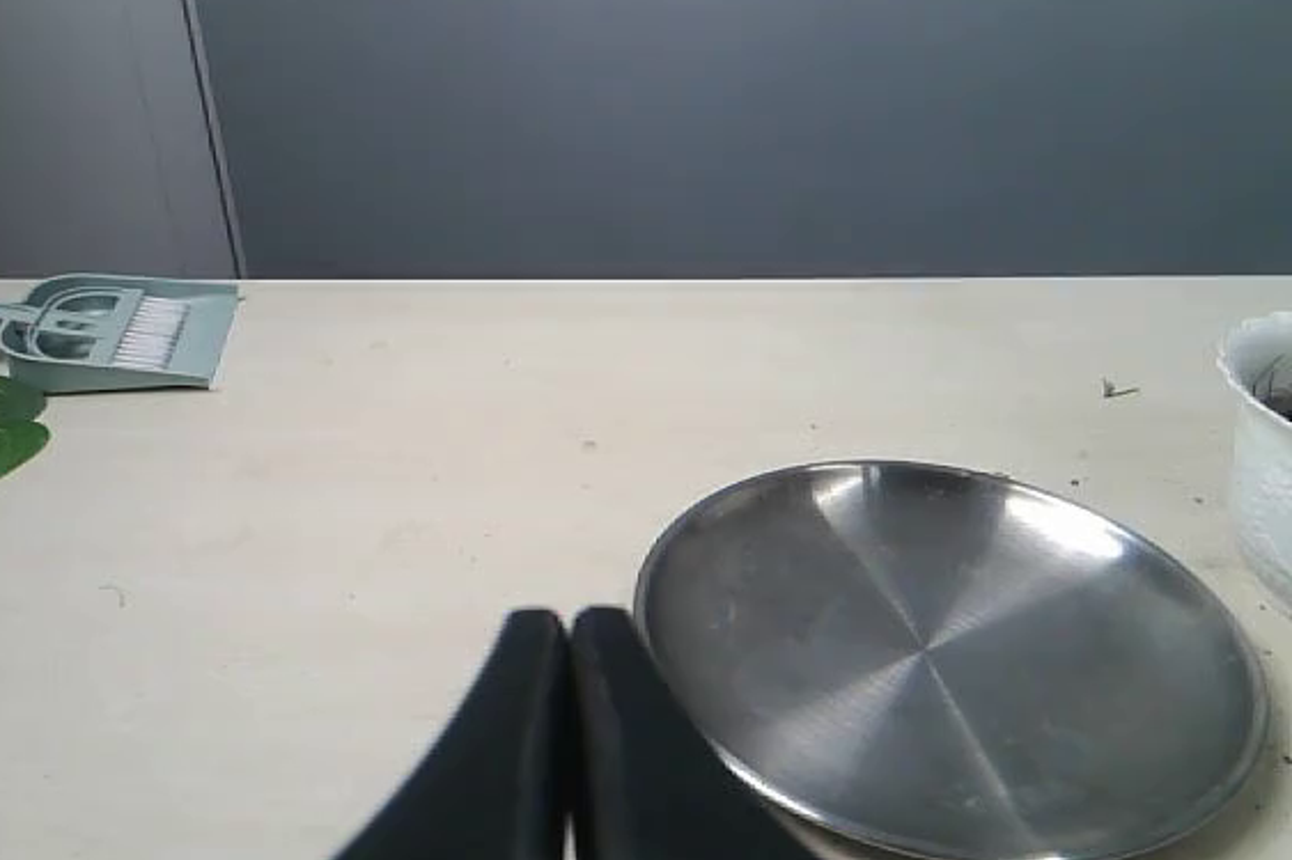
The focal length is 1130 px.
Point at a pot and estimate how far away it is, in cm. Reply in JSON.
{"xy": [1265, 468], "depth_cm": 39.1}
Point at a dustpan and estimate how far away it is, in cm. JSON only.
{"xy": [97, 331], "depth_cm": 62.3}
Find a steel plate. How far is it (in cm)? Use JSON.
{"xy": [951, 663], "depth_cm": 39.6}
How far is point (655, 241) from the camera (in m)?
1.04
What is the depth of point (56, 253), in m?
1.13
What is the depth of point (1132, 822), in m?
0.33
